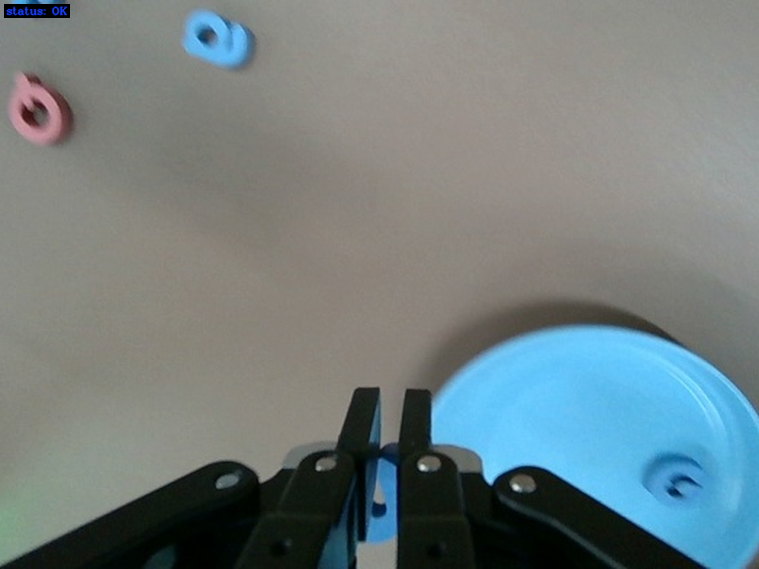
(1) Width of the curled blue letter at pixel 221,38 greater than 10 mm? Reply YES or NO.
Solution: YES
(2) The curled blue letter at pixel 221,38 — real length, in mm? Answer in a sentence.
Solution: The object referred to as the curled blue letter at pixel 221,38 is roughly 38 mm long.
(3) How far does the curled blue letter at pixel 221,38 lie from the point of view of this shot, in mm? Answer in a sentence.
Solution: Seen from the camera, the curled blue letter at pixel 221,38 lies at a depth of 293 mm.
